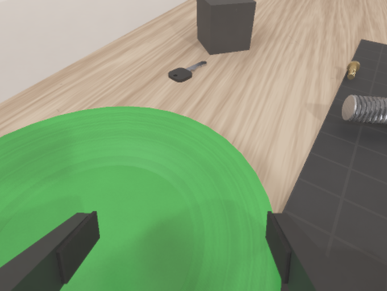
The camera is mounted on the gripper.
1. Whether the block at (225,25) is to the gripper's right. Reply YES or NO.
YES
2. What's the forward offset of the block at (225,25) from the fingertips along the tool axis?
19.3 centimetres more.
